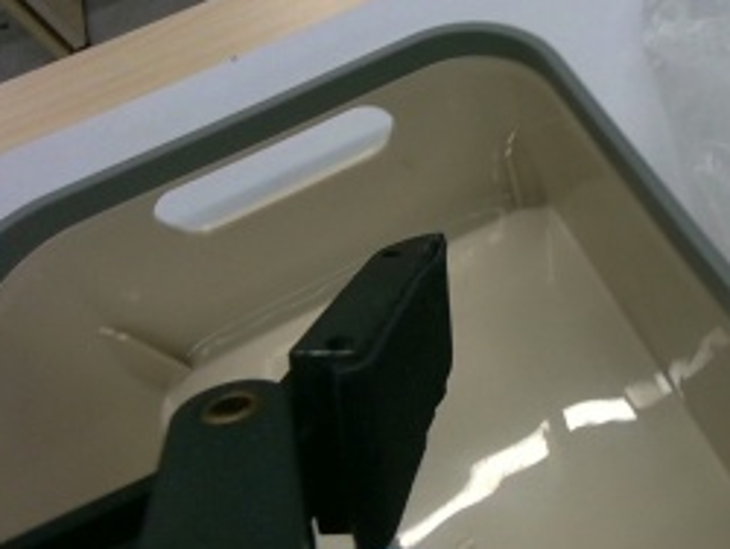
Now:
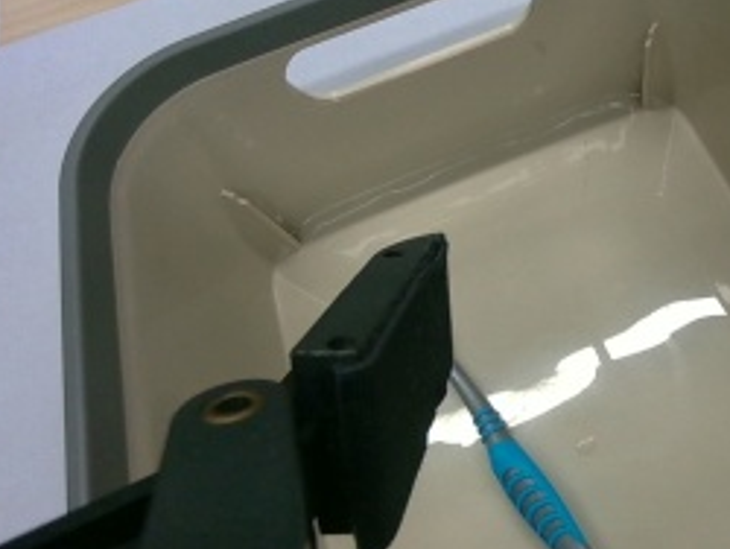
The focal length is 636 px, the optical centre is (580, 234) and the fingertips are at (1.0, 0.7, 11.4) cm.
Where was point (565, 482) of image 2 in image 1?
out of view
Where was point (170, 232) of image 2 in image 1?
[39, 377]
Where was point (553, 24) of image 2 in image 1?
[415, 144]
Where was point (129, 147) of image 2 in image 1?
out of view
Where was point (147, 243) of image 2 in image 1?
[8, 394]
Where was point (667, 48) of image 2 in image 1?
[528, 153]
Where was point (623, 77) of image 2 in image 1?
[495, 182]
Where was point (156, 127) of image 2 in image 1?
[20, 279]
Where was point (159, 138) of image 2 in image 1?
[24, 289]
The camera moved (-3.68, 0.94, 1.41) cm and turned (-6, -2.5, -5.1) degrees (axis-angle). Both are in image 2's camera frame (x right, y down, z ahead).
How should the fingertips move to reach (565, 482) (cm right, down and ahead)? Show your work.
In image 1: out of view, so can't triangulate
Depth ≈ 19.7 cm
Right of the camera = (x - centre x) * depth / focal length = (565 - 580) * 19.7 / 636 = -0.5 cm
Down from the camera = (y - centre y) * depth / focal length = (482 - 234) * 19.7 / 636 = 7.7 cm
Offset = (right, down, depth) - fingertips = (-0.5, 7.7, 19.7) - (1.0, 0.7, 11.4) = (-1.5, 7.0, 8.3) cm
Between the fingers? no
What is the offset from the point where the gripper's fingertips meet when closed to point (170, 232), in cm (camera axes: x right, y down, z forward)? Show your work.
In image 1: (39, 377)
Lens distortion: small
Without the rotation = (39, 377) rotated by (6, 2.5, 5.1) degrees = (85, 260)
Disparity in x = 85 - 170 = -85 px
Pixels from centre = 85 - 580 = -495 px
Depth = (focal length * move right - pixels from centre * move ahead) / disparity = (636 * (-3.68) - (-495) * 1.41) / (-85) = (-2340.48 - (-697.95)) / (-85) = -1642.53 / (-85) = 19.3 cm
Right of the camera ≈ -12.6 cm
Down from the camera ≈ -0.1 cm
Offset = (right, down, depth) - fingertips = (-12.6, -0.1, 19.3) - (1.0, 0.7, 11.4) = (-13.6, -0.8, 7.9) cm
Between the fingers? no
